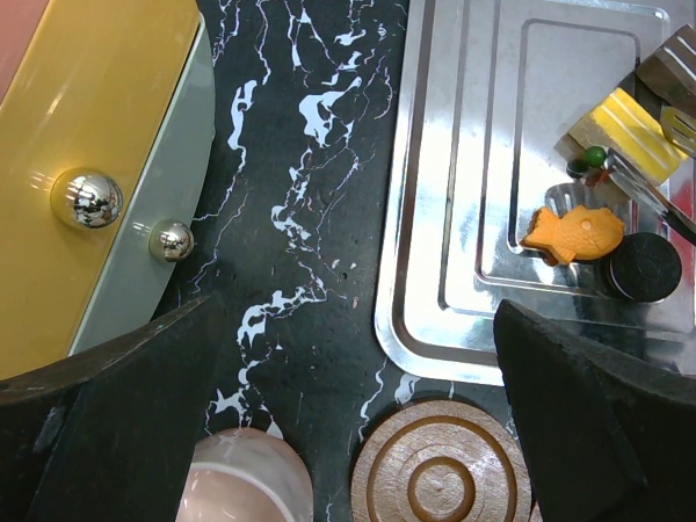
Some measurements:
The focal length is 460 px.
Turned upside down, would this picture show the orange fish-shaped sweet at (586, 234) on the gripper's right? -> No
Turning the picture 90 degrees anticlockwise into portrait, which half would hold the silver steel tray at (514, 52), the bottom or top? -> Top
